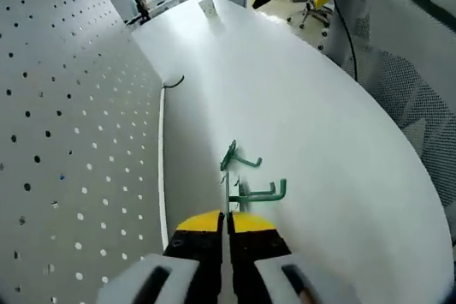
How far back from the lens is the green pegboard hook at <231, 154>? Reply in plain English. Roughly 233 mm from the viewpoint.
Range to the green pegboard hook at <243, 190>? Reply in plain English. Estimated at 205 mm.
